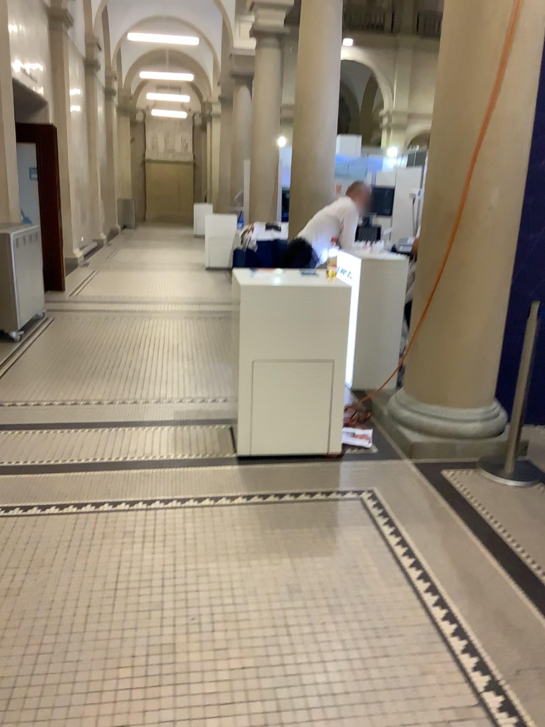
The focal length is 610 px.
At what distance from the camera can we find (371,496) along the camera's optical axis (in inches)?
120

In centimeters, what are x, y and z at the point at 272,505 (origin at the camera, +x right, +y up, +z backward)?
(1, -73, -293)

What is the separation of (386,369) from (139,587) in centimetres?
280

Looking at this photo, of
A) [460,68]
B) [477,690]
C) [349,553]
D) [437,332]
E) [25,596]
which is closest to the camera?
[477,690]

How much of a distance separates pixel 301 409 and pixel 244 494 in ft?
2.00

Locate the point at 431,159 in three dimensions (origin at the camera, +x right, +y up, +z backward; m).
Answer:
(0.87, 1.07, -3.30)

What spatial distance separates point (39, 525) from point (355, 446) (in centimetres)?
191

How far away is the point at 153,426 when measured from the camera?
12.5 ft

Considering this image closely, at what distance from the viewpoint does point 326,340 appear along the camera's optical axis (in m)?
3.26

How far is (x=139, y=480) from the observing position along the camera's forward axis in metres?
3.12

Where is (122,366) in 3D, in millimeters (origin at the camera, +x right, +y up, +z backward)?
(-1220, -89, -4957)

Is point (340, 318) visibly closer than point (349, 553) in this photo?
No

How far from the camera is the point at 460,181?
3230 mm

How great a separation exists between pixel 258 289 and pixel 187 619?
1661 mm

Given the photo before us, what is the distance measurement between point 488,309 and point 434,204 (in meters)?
0.67

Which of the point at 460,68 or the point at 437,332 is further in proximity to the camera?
the point at 437,332

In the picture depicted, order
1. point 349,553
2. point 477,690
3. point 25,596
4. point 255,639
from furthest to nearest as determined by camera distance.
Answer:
point 349,553, point 25,596, point 255,639, point 477,690

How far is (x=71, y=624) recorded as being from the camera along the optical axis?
2.08 meters

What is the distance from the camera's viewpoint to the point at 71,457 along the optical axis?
3.35 m

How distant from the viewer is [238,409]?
3.30 m

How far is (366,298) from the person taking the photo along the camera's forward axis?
4.53 m

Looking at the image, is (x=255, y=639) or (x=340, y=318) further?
(x=340, y=318)

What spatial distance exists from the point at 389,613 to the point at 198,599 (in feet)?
2.28
